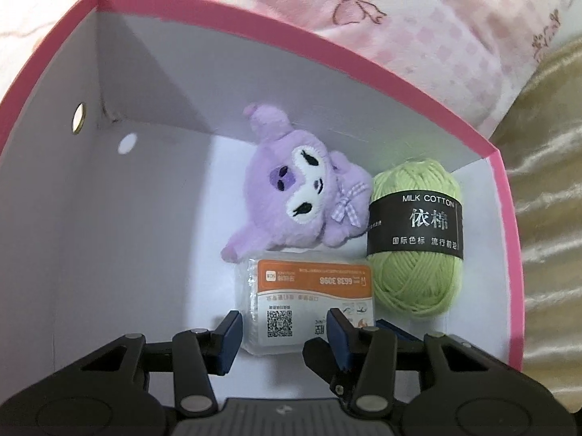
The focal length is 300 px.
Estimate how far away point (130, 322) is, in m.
0.156
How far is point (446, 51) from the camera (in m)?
0.219
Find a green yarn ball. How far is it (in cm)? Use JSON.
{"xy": [419, 284], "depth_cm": 17.7}
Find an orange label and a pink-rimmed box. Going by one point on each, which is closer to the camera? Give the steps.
Orange label: at (342, 280), depth ≈ 18.3 cm
Pink-rimmed box: at (85, 243), depth ≈ 15.3 cm
Comparison: 15.3 < 18.3
Closer to the camera: pink-rimmed box
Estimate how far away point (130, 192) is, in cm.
17.1
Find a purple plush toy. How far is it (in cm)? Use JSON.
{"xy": [306, 195], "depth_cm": 17.7}
